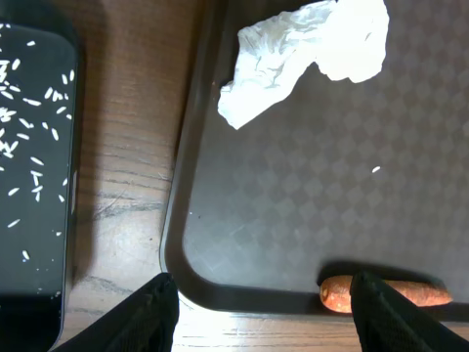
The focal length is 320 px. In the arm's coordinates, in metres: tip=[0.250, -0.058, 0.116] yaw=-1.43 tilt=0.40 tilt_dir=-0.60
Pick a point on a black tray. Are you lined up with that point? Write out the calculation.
Black tray: at (286, 218)
Spot straight below the gripper: (209, 196)
Error right in the image ≈ 0.055 m
Error up in the image ≈ -0.020 m
Image right, in the arm's axes = (cos(yaw), sin(yaw)) = (cos(-1.43), sin(-1.43)) = (0.140, -0.990)
Image up, in the arm's axes = (-sin(yaw), cos(yaw)) = (0.990, 0.140)
Move = error right · image right + error up · image up = 0.055 · (0.140, -0.990) + (-0.020) · (0.990, 0.140) = (-0.012, -0.057) m
New position = tip + move = (0.250, -0.058) + (-0.012, -0.057) = (0.238, -0.115) m
Length of the move = √((-0.012)² + (-0.057)²) = 0.058 m
Lined up (within 0.02 m)? 0.058 ≥ 0.02, so no
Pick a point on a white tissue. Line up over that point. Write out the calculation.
White tissue: at (330, 34)
Spot straight below the gripper: (209, 196)
Error right in the image ≈ 0.063 m
Error up in the image ≈ 0.098 m
Image right, in the arm's axes = (cos(yaw), sin(yaw)) = (cos(-1.43), sin(-1.43)) = (0.140, -0.990)
Image up, in the arm's axes = (-sin(yaw), cos(yaw)) = (0.990, 0.140)
Move = error right · image right + error up · image up = 0.063 · (0.140, -0.990) + 0.098 · (0.990, 0.140) = (0.106, -0.049) m
New position = tip + move = (0.250, -0.058) + (0.106, -0.049) = (0.356, -0.107) m
Length of the move = √(0.106² + (-0.049)²) = 0.117 m
Already lined up (within 0.02 m)? 0.117 ≥ 0.02, so no
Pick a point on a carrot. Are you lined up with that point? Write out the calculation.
Carrot: at (426, 294)
Spot straight below the gripper: (209, 196)
Error right in the image ≈ 0.172 m
Error up in the image ≈ -0.088 m
Image right, in the arm's axes = (cos(yaw), sin(yaw)) = (cos(-1.43), sin(-1.43)) = (0.140, -0.990)
Image up, in the arm's axes = (-sin(yaw), cos(yaw)) = (0.990, 0.140)
Move = error right · image right + error up · image up = 0.172 · (0.140, -0.990) + (-0.088) · (0.990, 0.140) = (-0.063, -0.183) m
New position = tip + move = (0.250, -0.058) + (-0.063, -0.183) = (0.187, -0.241) m
Length of the move = √((-0.063)² + (-0.183)²) = 0.194 m
Lined up (within 0.02 m)? 0.194 ≥ 0.02, so no
